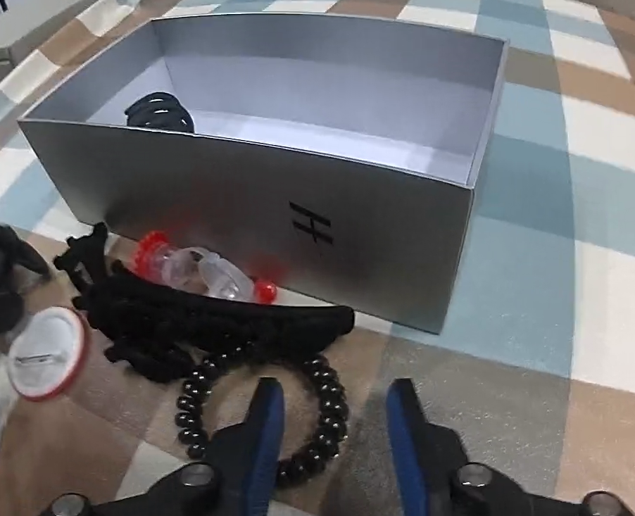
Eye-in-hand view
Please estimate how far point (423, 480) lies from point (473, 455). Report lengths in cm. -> 4.6 cm
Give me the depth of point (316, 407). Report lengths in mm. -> 127 mm
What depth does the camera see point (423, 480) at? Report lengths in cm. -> 7.4 cm
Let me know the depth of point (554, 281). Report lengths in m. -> 0.144 m
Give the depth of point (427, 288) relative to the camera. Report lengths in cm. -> 12.0 cm
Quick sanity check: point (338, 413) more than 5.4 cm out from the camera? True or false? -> True
